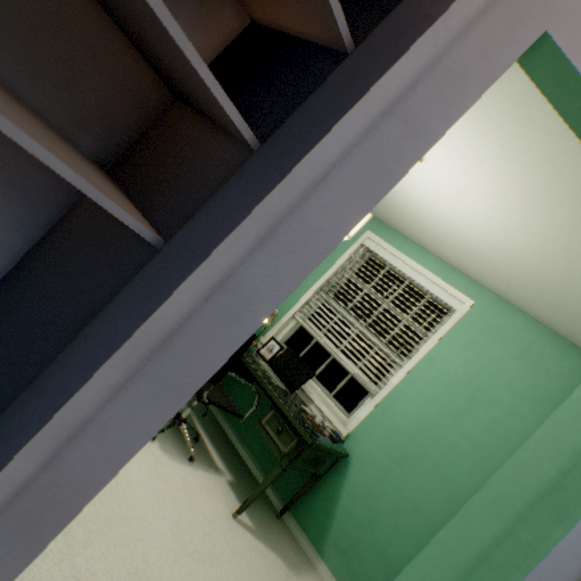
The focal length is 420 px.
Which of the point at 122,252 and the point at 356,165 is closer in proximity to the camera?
the point at 356,165

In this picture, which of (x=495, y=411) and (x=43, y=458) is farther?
(x=495, y=411)

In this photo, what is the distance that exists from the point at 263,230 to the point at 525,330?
9.87ft

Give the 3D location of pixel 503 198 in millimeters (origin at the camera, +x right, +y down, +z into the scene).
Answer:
(1148, -493, 2277)

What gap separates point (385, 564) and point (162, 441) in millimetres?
1791

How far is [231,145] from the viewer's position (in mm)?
1013

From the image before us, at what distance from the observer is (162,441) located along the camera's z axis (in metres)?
2.91

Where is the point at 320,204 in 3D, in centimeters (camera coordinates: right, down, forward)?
(6, -18, 89)

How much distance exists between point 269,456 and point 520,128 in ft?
10.0

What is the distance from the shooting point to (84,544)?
1734 millimetres

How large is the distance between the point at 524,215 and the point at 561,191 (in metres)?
0.37

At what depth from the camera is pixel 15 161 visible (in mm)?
1080

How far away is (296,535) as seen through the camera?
327 cm

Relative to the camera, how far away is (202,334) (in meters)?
0.88

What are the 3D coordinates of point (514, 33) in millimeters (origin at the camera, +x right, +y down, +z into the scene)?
(472, -539, 902)

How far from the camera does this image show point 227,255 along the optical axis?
848 millimetres

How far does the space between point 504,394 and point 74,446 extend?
9.89ft

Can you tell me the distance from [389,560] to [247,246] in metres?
2.97

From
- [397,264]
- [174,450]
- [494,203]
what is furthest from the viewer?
[397,264]

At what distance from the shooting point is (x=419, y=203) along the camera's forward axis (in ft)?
10.4

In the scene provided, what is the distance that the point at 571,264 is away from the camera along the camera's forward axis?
2266 mm

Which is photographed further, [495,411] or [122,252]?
[495,411]

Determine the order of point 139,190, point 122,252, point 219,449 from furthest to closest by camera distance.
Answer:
point 219,449
point 139,190
point 122,252
